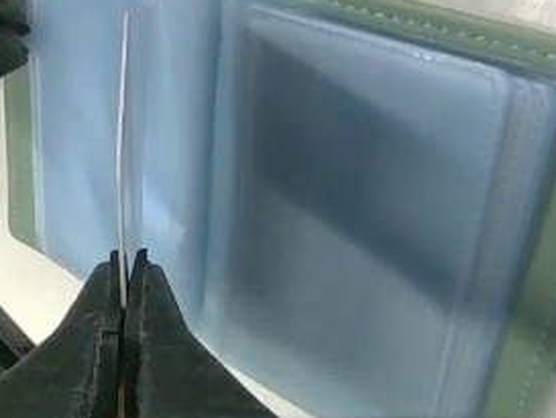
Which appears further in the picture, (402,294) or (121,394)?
(402,294)

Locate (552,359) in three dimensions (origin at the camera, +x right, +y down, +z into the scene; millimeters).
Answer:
(50, 27, 156)

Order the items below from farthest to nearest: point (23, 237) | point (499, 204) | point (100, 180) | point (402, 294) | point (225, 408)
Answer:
point (23, 237), point (100, 180), point (402, 294), point (499, 204), point (225, 408)

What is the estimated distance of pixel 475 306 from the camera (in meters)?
0.153

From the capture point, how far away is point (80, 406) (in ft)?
0.266

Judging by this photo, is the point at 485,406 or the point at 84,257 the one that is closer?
the point at 485,406

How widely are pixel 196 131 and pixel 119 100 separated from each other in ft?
0.077

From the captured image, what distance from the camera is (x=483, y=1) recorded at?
13.8cm

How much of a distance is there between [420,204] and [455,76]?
25mm

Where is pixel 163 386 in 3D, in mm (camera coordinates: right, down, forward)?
(-13, 19, 88)

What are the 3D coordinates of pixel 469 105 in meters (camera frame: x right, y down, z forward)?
(0.031, -0.017, 0.137)

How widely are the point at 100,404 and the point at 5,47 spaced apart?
0.434 feet

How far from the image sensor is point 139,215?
19.9cm

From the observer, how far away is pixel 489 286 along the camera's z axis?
0.149 m

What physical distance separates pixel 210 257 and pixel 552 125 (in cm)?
8.9

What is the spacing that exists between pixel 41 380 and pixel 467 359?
94 millimetres

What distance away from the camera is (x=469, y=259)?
0.149 meters

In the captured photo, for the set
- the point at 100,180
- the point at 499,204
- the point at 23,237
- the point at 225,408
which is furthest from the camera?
the point at 23,237

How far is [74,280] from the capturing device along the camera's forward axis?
0.249m

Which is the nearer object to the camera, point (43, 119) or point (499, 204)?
point (499, 204)

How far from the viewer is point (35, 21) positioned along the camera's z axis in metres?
0.198

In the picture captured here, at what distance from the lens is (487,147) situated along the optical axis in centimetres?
13.8

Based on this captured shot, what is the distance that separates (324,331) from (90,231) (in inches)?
2.90
